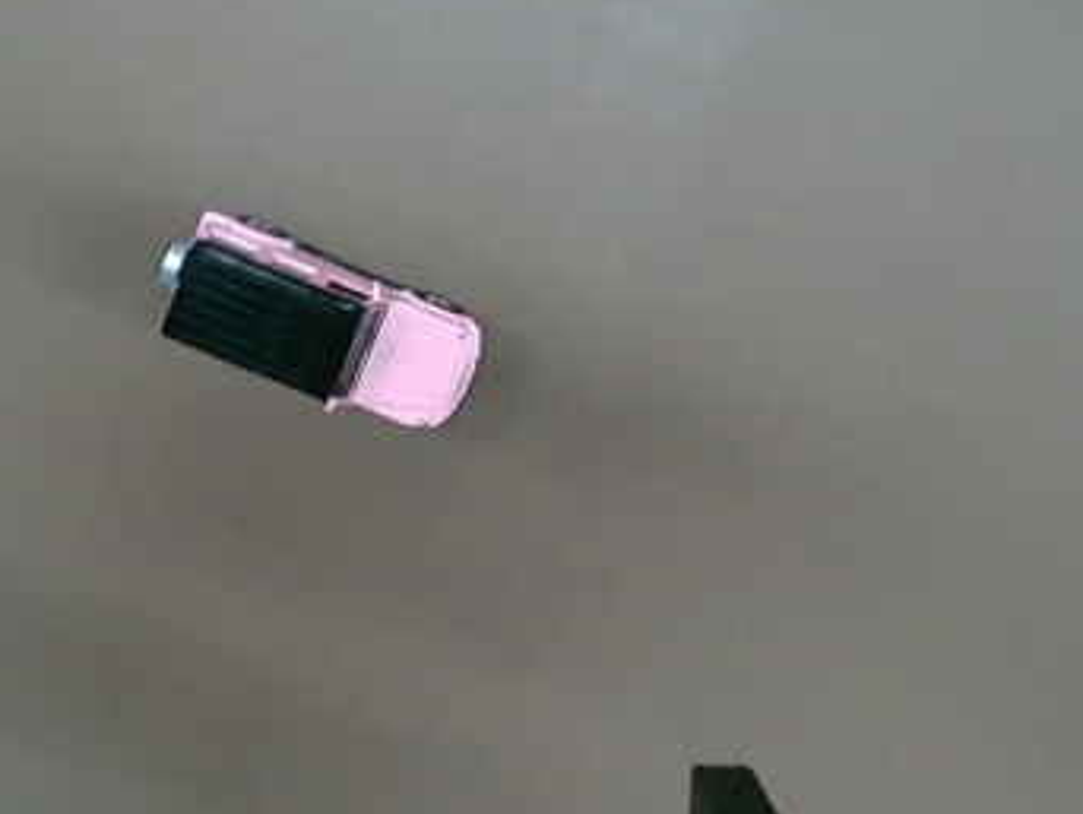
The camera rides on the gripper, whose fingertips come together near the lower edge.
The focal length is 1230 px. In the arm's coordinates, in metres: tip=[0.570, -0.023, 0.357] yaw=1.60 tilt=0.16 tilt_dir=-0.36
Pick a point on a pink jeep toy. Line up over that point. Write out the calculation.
Pink jeep toy: at (296, 315)
Going straight down, the gripper lands at: (436, 268)
Offset right in the picture ≈ -0.051 m
Offset up in the picture ≈ -0.007 m
Picture right, in the arm's axes = (cos(yaw), sin(yaw)) = (cos(1.60), sin(1.60)) = (-0.029, 1.000)
Picture up, in the arm's axes = (-sin(yaw), cos(yaw)) = (-1.000, -0.029)
Move = offset right · picture right + offset up · picture up = -0.051 · (-0.029, 1.000) + (-0.007) · (-1.000, -0.029) = (0.008, -0.051) m
New position = tip + move = (0.570, -0.023) + (0.008, -0.051) = (0.578, -0.074) m
Length of the move = √(0.008² + (-0.051)²) = 0.052 m
Lined up before the move (within 0.02 m)? 0.052 ≥ 0.02, so no
